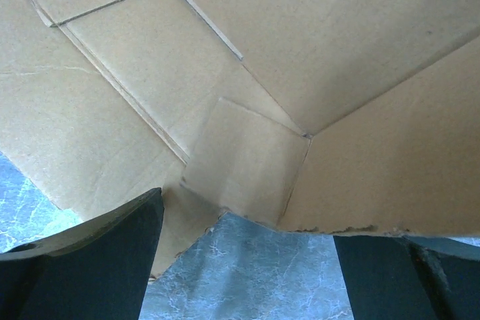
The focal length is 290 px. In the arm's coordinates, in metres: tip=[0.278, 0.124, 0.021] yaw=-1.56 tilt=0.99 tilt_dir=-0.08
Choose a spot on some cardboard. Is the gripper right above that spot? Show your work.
Cardboard: pixel (325, 83)
Going straight down, the gripper lands at: (241, 193)
Offset right in the image ~ 0.035 m
Offset up in the image ~ 0.053 m
Image right, in the arm's axes = (cos(yaw), sin(yaw)) = (cos(-1.56), sin(-1.56)) = (0.011, -1.000)
Image up, in the arm's axes = (-sin(yaw), cos(yaw)) = (1.000, 0.011)
Move = offset right * image right + offset up * image up = 0.035 * (0.011, -1.000) + 0.053 * (1.000, 0.011) = (0.053, -0.034) m
Goal = tip + move = (0.278, 0.124) + (0.053, -0.034) = (0.331, 0.090) m
Length of the move = sqrt(0.053**2 + (-0.034)**2) = 0.063 m
Lined up (within 0.02 m)? 0.063 >= 0.02, so no
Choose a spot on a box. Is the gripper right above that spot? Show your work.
Box: pixel (327, 118)
Going straight down, the gripper lands at: (241, 193)
Offset right in the image ~ 0.041 m
Offset up in the image ~ 0.039 m
Image right, in the arm's axes = (cos(yaw), sin(yaw)) = (cos(-1.56), sin(-1.56)) = (0.011, -1.000)
Image up, in the arm's axes = (-sin(yaw), cos(yaw)) = (1.000, 0.011)
Move = offset right * image right + offset up * image up = 0.041 * (0.011, -1.000) + 0.039 * (1.000, 0.011) = (0.039, -0.041) m
Goal = tip + move = (0.278, 0.124) + (0.039, -0.041) = (0.317, 0.083) m
Length of the move = sqrt(0.039**2 + (-0.041)**2) = 0.057 m
Lined up (within 0.02 m)? 0.057 >= 0.02, so no
